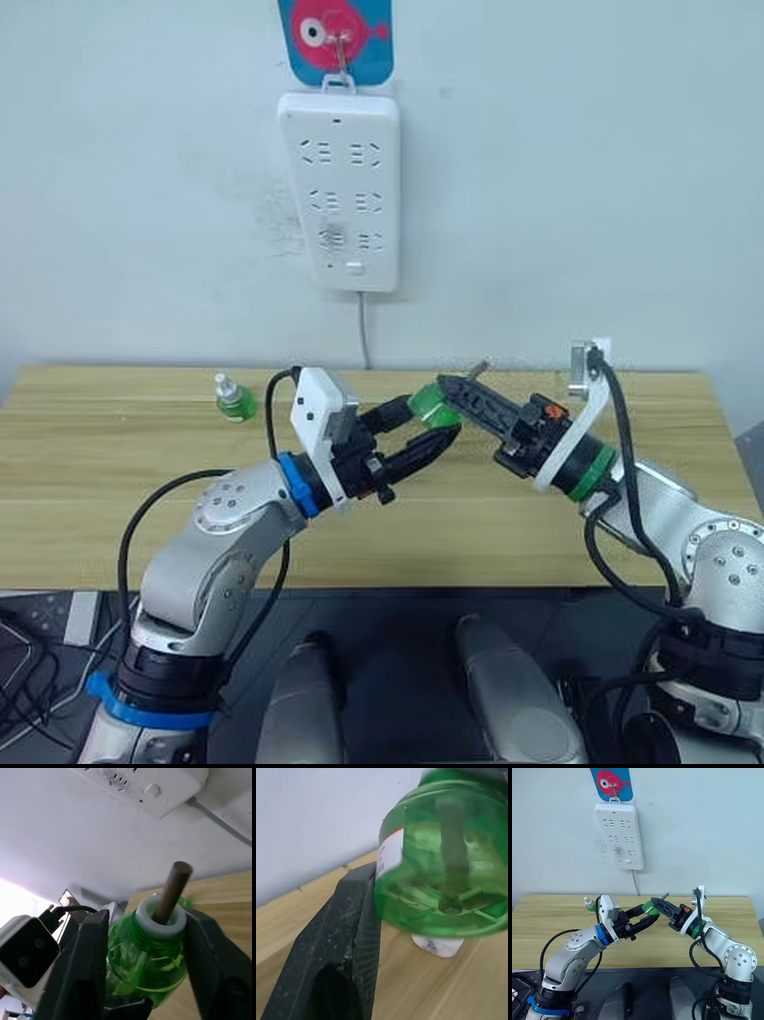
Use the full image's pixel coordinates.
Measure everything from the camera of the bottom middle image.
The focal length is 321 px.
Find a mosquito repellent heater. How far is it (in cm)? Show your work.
Location: (437, 945)
Edge pixels: (416, 945), (458, 949)
Span in the image = sqrt((458 - 416)^2 + (949 - 945)^2) = 42 px
True span ≈ 4.5 cm
Depth = focal length * true span / span in the image = 321 * 4.5 / 42 = 34.4 cm
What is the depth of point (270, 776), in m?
0.296
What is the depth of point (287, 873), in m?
0.376
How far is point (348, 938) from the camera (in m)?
0.063
